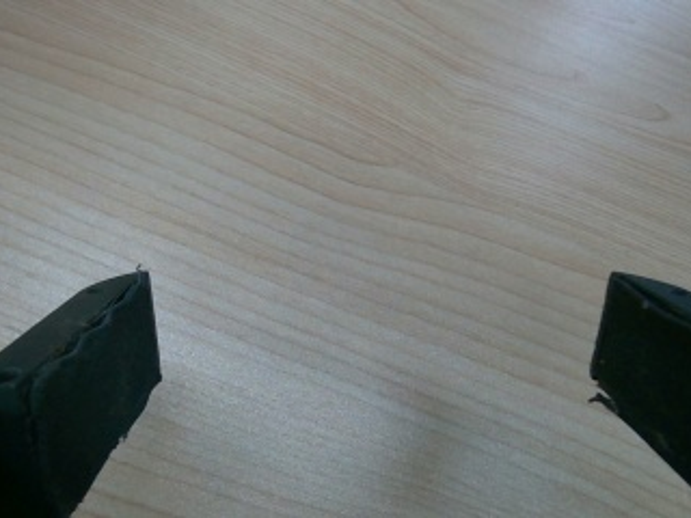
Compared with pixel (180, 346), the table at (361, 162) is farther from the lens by 0.042 m.
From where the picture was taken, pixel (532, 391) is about 0.143 m away.
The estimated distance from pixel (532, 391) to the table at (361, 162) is 0.094 m.
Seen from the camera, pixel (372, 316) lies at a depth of 0.143 m.
